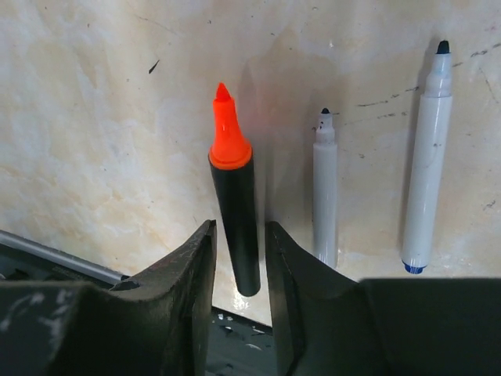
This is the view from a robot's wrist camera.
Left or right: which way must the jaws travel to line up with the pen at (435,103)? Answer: right
